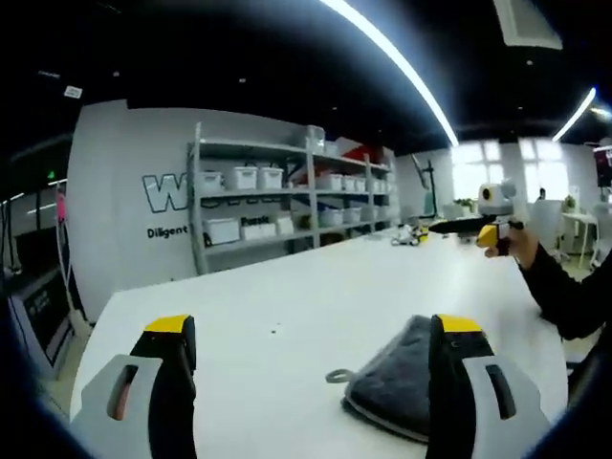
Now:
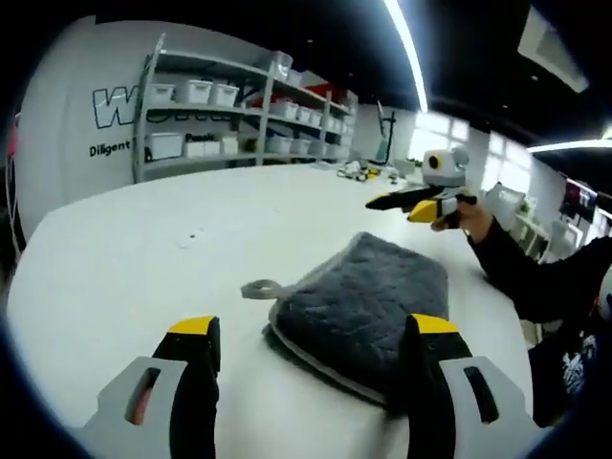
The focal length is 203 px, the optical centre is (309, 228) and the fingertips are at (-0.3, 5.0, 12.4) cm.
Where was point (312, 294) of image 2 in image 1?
[375, 375]
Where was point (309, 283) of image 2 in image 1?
[372, 367]
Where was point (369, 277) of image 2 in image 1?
[419, 354]
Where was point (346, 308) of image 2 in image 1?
[399, 381]
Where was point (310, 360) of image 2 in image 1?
[374, 418]
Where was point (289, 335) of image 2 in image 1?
[359, 403]
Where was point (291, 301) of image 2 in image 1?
[360, 381]
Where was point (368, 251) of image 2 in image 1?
[418, 333]
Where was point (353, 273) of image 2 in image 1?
[405, 355]
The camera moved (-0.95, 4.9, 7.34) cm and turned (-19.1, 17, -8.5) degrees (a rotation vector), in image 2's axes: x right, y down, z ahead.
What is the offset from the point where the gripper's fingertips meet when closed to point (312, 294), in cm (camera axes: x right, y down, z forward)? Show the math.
In image 1: (375, 375)
Lens distortion: too large to triangulate
Depth by eye ≈ 15.6 cm
Right of the camera = (x - centre x) × depth / focal length = (312 - 309) × 15.6 / 203 = 0.2 cm
Down from the camera = (y - centre y) × depth / focal length = (294 - 228) × 15.6 / 203 = 5.1 cm
Offset = (right, down, depth) - fingertips = (0.2, 5.1, 15.6) - (-0.3, 5.0, 12.4) = (0.5, 0.1, 3.2) cm
Is that point where the fingertips would close? no
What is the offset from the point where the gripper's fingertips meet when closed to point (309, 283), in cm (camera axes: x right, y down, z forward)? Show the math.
In image 1: (372, 367)
Lens distortion: too large to triangulate
Depth by eye ≈ 17.0 cm
Right of the camera = (x - centre x) × depth / focal length = (309 - 309) × 17.0 / 203 = 0.0 cm
Down from the camera = (y - centre y) × depth / focal length = (283 - 228) × 17.0 / 203 = 4.6 cm
Offset = (right, down, depth) - fingertips = (0.0, 4.6, 17.0) - (-0.3, 5.0, 12.4) = (0.3, -0.4, 4.6) cm
Is that point where the fingertips would close? no
